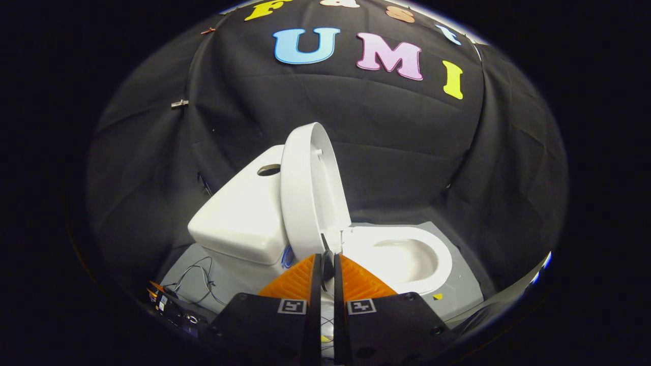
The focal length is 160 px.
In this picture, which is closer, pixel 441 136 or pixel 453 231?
pixel 441 136

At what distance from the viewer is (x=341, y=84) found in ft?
2.074

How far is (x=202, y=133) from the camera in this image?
0.661 metres

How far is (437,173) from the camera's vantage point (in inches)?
39.03

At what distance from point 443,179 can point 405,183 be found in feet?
1.163

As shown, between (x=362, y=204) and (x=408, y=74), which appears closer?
(x=408, y=74)

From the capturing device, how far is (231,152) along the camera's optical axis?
0.816m

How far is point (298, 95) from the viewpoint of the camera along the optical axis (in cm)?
65.9

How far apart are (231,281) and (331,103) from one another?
4.233ft

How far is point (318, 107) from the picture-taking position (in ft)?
2.322

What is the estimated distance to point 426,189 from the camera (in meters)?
1.101

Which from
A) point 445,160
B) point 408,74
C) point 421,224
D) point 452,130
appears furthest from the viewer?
point 421,224

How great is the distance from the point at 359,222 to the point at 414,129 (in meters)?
0.926

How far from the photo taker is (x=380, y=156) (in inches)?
35.73

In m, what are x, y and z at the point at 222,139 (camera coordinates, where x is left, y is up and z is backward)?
(0.617, 0.303, -0.752)

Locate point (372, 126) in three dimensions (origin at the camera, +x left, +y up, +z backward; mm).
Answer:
(-220, 355, -784)

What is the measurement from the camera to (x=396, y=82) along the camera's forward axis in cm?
61.2

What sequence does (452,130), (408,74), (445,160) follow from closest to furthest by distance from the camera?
(408,74) → (452,130) → (445,160)

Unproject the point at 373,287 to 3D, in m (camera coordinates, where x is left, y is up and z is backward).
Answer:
(-0.028, -0.077, -0.084)

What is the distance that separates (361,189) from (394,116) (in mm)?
581

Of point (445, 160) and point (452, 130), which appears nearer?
point (452, 130)

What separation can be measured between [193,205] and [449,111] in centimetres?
167.7

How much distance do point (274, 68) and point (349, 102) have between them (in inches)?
17.09
